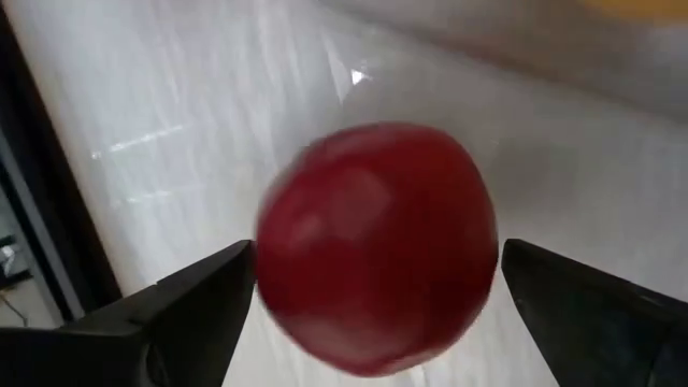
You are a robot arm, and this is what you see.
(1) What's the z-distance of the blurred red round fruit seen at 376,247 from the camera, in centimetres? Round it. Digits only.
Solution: 8
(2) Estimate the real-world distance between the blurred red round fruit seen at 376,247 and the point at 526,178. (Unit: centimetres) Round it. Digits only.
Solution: 8
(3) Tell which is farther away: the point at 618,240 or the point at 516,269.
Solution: point at 618,240
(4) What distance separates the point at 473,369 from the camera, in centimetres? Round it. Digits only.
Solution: 15
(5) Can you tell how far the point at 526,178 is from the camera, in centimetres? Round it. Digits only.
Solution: 13
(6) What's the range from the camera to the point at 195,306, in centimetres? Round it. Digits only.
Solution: 7
